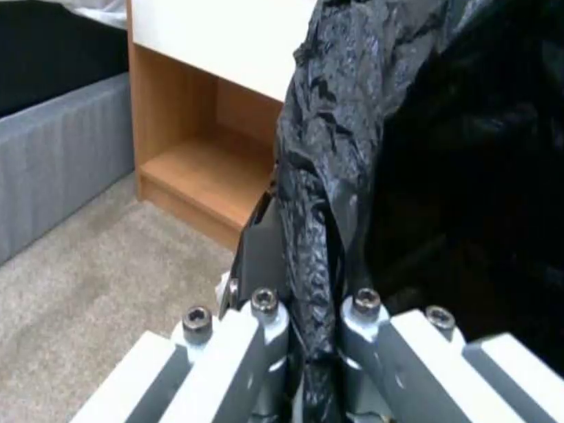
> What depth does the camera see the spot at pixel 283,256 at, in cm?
11.0 centimetres
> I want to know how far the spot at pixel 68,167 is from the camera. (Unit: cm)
65.9 centimetres
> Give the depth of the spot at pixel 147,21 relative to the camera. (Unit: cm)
61.0 centimetres
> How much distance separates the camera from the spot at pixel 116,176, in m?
0.788 metres
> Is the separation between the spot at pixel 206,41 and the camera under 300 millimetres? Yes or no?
no
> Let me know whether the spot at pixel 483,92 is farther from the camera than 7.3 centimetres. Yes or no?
yes
